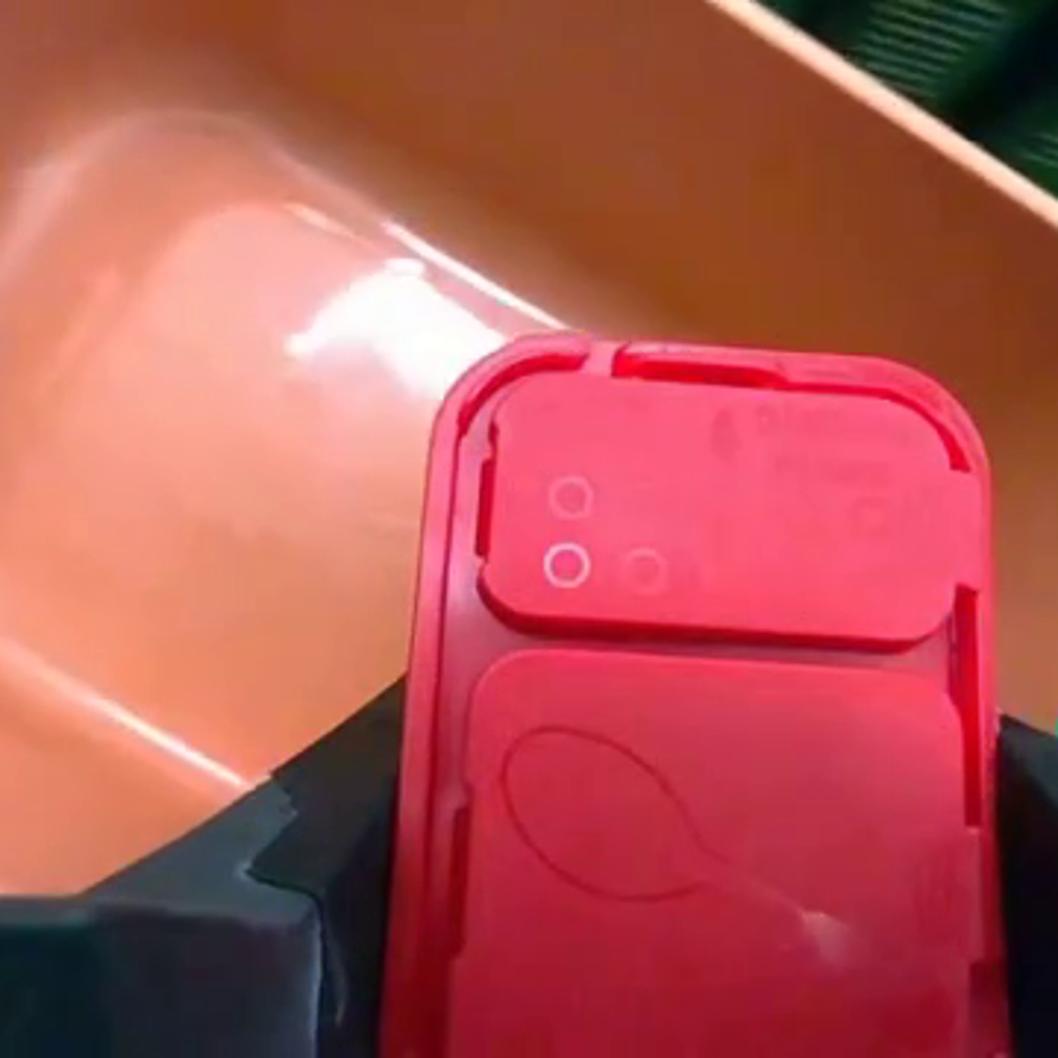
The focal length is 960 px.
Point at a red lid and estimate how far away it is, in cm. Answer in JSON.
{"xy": [695, 865], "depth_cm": 7.1}
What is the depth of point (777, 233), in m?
0.134
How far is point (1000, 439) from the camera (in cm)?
14.5
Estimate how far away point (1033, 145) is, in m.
0.166
